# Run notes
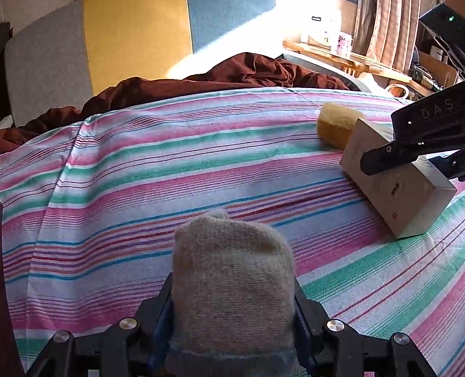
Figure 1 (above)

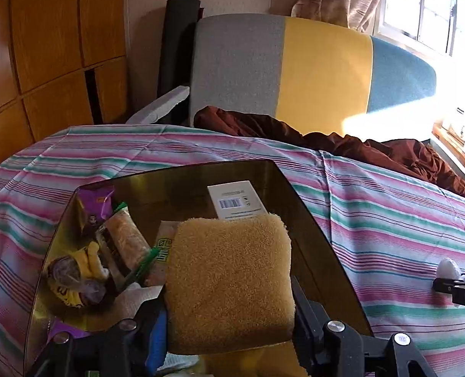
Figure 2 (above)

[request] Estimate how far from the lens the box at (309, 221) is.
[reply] 23 cm
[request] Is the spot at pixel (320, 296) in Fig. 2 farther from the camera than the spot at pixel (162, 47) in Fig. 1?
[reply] no
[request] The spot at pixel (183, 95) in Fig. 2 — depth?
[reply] 93 cm
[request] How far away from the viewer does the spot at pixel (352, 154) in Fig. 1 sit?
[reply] 19 cm
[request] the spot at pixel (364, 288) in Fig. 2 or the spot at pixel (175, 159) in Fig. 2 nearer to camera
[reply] the spot at pixel (364, 288) in Fig. 2
